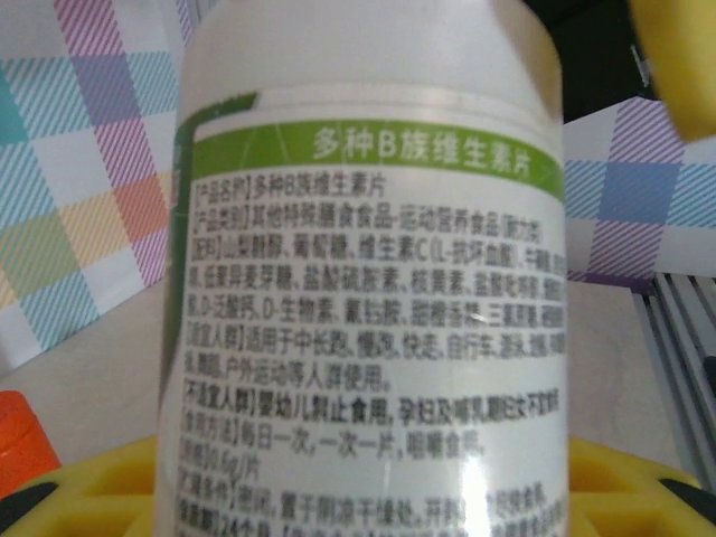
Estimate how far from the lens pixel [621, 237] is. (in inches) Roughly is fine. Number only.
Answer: 26
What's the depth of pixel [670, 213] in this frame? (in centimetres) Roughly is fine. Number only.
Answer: 61
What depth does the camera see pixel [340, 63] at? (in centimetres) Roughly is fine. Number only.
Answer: 5
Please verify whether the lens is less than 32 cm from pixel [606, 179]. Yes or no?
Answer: no
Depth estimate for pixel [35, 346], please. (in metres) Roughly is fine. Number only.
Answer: 0.56
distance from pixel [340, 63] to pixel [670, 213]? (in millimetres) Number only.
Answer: 727
